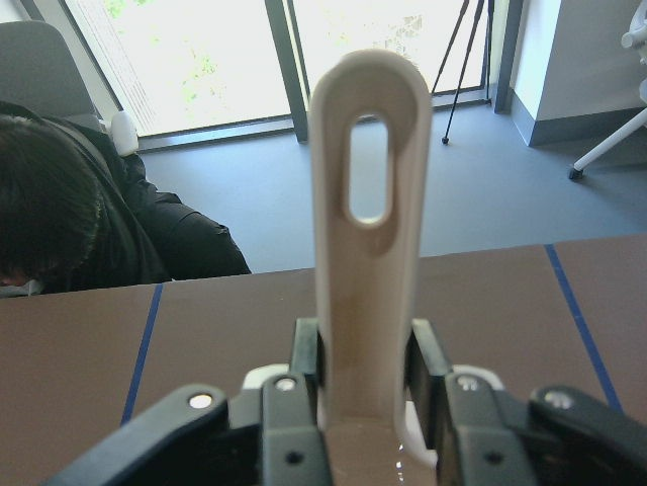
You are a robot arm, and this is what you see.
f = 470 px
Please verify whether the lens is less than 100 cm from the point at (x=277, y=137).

no

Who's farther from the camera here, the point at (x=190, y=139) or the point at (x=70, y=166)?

the point at (x=190, y=139)

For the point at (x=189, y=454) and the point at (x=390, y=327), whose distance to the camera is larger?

the point at (x=390, y=327)

